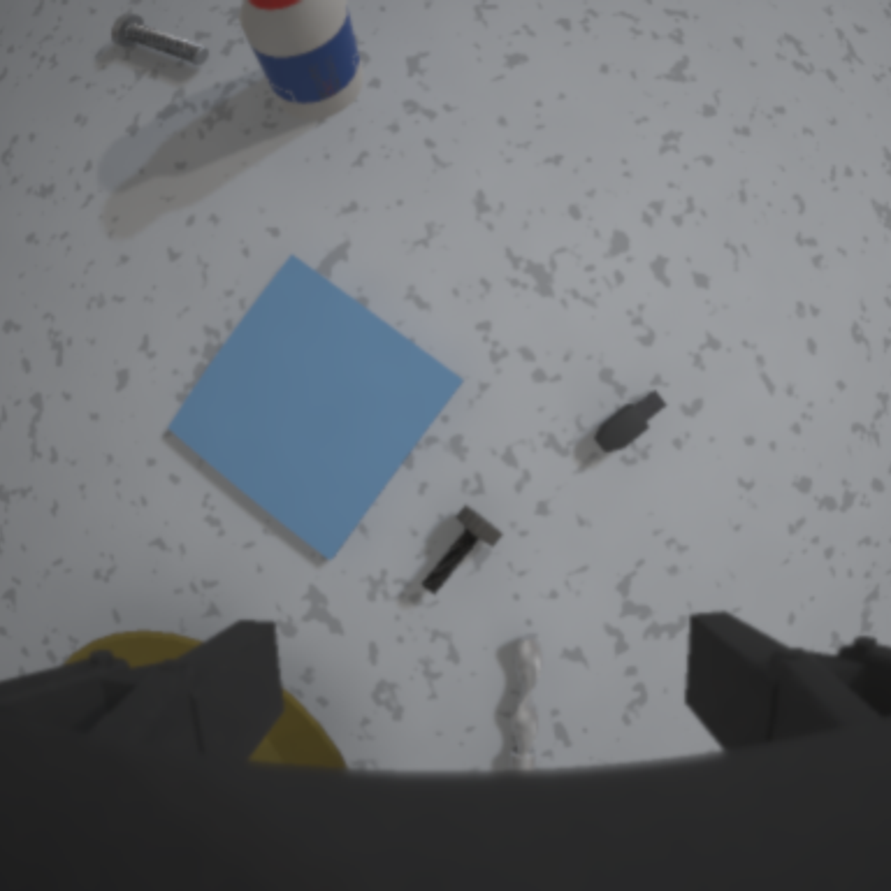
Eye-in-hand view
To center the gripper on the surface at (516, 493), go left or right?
right
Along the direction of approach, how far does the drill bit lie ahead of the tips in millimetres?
about 111mm
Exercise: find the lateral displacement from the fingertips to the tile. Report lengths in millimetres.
67mm to the left
